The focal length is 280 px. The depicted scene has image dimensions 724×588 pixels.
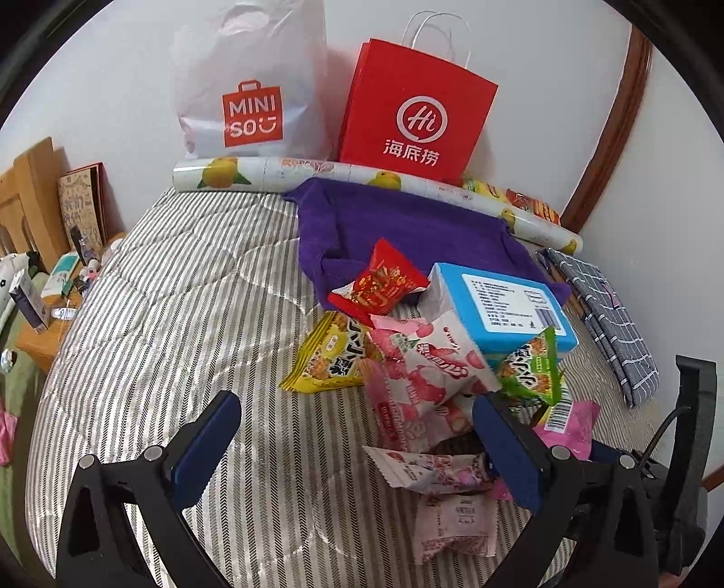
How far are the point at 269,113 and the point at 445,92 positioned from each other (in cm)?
27.0

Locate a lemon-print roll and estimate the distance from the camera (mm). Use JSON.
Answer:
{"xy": [317, 172], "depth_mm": 359}

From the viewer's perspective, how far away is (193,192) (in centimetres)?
34.7

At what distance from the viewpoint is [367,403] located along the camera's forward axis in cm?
19.5

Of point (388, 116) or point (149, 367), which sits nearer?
point (149, 367)

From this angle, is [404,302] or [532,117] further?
[532,117]

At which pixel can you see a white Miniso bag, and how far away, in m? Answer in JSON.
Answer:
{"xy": [254, 90], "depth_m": 0.272}

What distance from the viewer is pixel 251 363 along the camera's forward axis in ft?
0.646

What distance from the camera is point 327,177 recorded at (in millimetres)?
365

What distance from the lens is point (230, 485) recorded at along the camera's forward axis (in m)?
0.134

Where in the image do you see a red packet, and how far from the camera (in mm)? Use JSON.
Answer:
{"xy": [380, 285], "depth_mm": 218}

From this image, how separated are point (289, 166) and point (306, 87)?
12.4 centimetres

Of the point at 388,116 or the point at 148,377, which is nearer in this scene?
the point at 148,377

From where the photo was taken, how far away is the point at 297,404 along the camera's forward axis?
18.3 cm

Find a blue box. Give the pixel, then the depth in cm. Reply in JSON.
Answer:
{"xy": [502, 303], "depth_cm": 21.8}

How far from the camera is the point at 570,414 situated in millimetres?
147

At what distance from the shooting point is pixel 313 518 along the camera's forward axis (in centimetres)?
13.3

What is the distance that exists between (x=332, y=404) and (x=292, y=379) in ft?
0.109

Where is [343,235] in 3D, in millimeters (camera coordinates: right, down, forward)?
(-16, -95, 329)

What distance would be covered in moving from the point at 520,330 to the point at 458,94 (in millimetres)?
381

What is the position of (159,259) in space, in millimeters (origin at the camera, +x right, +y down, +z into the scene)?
(-217, -60, 246)

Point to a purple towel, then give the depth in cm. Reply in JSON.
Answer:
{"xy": [398, 230], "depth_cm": 37.0}

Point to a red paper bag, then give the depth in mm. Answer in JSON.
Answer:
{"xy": [414, 113], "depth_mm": 347}
